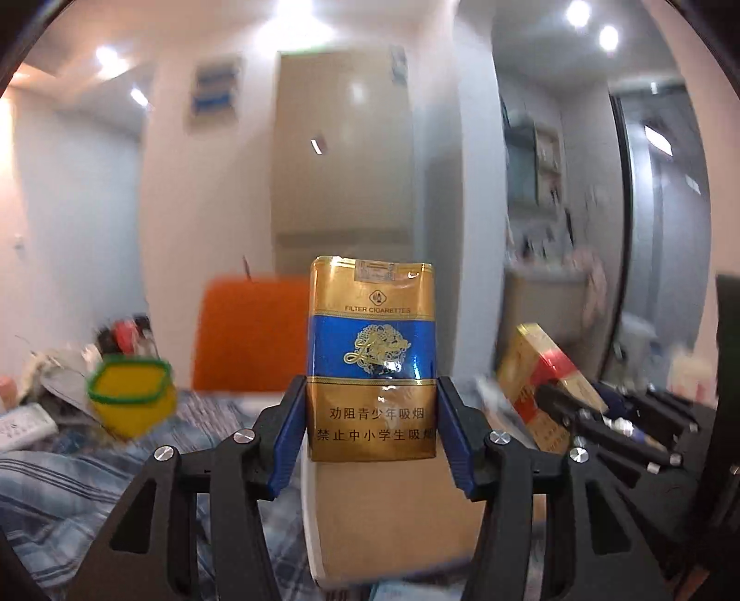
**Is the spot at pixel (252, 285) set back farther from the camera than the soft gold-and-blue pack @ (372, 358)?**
yes

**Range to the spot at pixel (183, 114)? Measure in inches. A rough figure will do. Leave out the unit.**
43

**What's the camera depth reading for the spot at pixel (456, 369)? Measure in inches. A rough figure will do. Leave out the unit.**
53

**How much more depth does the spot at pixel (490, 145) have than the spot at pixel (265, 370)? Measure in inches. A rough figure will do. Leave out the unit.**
22

